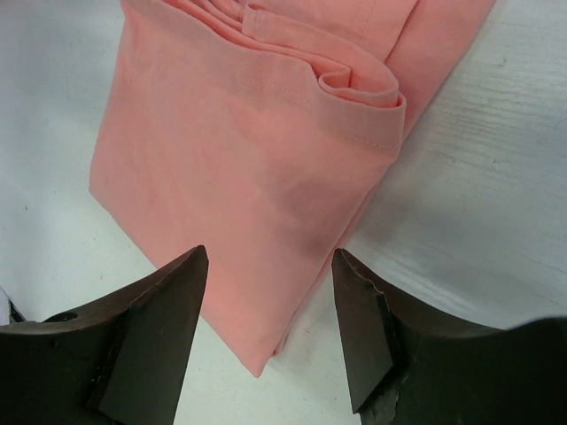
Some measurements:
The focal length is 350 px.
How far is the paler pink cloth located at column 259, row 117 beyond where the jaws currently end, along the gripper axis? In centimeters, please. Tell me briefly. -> Something like 9.0 centimetres.
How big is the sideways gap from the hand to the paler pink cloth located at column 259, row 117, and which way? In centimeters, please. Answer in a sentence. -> It's 0.9 centimetres to the left.
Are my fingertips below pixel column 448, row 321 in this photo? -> No.
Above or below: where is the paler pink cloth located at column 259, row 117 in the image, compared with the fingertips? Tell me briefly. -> In the image, the paler pink cloth located at column 259, row 117 is above the fingertips.
